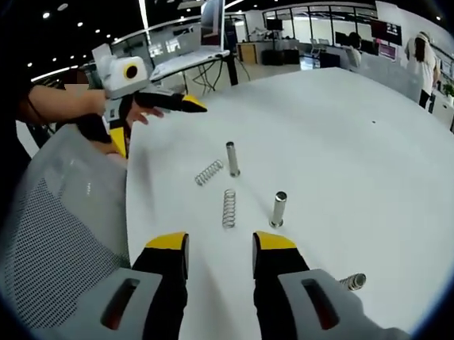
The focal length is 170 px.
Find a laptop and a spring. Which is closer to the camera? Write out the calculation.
Laptop: at (206, 47), depth ≈ 57.6 cm
Spring: at (203, 177), depth ≈ 26.6 cm
Compare the depths: 26.6 < 57.6
Closer: spring
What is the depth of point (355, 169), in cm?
21.0
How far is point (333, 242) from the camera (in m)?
0.144
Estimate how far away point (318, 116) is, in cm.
35.0
